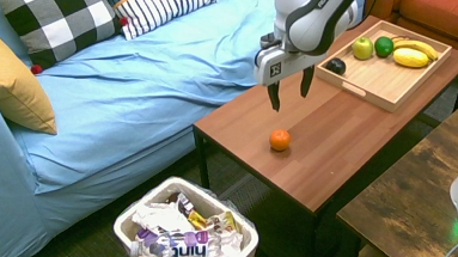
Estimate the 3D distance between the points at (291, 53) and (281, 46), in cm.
3.0
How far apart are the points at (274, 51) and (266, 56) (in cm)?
2.5
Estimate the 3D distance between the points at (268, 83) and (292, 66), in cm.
7.2
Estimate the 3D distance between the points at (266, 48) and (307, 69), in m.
0.16
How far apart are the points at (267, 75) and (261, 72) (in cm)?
1.6
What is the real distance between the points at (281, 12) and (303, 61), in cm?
15.4
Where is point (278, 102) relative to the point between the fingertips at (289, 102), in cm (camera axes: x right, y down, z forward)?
-2.8, -0.3, -5.0
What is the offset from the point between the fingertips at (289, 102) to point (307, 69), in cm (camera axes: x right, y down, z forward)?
4.3, -8.0, -2.9
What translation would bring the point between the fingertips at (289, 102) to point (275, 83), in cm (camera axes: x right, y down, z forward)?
-3.3, -5.0, -8.6
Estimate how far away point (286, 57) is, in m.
1.06
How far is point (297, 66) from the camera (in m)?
1.10
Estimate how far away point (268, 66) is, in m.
1.03
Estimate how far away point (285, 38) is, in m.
1.02
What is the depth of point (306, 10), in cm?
87.5
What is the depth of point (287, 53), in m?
1.05
